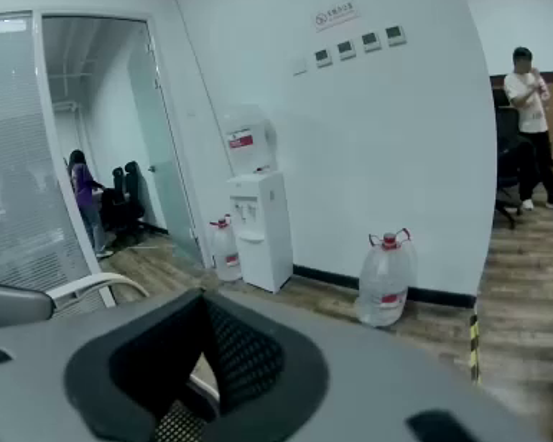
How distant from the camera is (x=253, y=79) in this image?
1.220 m

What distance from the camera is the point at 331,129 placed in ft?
3.795

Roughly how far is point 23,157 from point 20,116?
0.239 meters

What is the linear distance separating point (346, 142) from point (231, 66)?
36.16 inches

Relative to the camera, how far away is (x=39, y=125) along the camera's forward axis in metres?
0.660

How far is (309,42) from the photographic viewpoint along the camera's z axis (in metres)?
0.975

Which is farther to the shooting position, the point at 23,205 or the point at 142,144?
the point at 142,144

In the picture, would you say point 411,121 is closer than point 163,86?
Yes

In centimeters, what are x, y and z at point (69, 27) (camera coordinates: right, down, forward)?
(-233.6, -230.4, 117.6)

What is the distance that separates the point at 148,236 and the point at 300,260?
2221 mm

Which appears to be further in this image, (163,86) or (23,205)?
(163,86)

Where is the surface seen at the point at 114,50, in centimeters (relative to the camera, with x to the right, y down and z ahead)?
(-197.0, -218.1, 172.8)

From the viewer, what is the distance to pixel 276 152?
1389 mm

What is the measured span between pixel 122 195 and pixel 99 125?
1.462 meters

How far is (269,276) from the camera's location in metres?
1.488

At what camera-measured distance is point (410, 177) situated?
1.060 meters

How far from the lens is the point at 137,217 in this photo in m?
2.744

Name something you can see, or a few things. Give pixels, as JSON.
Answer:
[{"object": "person", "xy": [532, 131]}]
